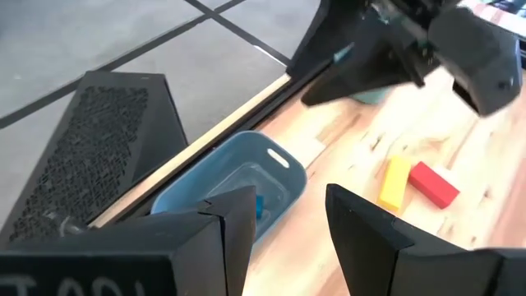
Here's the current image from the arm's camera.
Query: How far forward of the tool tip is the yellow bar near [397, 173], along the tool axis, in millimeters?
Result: around 227 mm
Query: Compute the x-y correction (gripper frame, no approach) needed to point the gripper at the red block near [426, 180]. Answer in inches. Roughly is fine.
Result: right by 8 in; down by 4 in
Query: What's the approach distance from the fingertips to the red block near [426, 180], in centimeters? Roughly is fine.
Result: around 22 cm
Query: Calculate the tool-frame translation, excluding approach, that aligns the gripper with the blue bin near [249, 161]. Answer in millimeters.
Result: left by 33 mm; down by 79 mm
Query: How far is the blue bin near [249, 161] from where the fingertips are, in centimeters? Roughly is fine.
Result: around 25 cm
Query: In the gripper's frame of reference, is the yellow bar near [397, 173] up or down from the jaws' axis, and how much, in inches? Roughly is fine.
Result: down by 4 in
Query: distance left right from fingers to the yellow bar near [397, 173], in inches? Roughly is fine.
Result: right by 6 in
